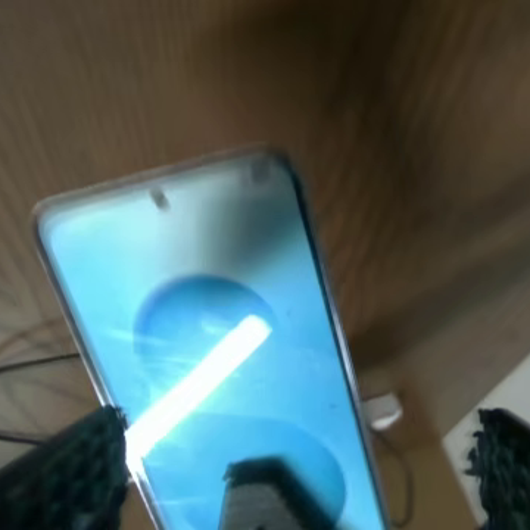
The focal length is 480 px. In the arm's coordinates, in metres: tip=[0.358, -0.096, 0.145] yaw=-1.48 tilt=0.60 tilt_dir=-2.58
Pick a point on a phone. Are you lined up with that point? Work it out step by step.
Phone: pixel (180, 255)
Going straight down, the gripper lands at: (246, 269)
Gap right in the picture ≈ -0.014 m
Gap up in the picture ≈ 0.001 m
Picture right, in the arm's axes = (cos(yaw), sin(yaw)) = (cos(-1.48), sin(-1.48)) = (0.091, -0.996)
Picture up, in the arm's axes = (-sin(yaw), cos(yaw)) = (0.996, 0.091)
Move = gap right × picture right + gap up × picture up = -0.014 × (0.091, -0.996) + 0.001 × (0.996, 0.091) = (0.000, 0.014) m
Target = tip + move = (0.358, -0.096) + (0.000, 0.014) = (0.358, -0.082) m
Distance to move = √(0.000² + 0.014²) = 0.014 m
Lined up (within 0.02 m)? 0.014 < 0.02, so yes
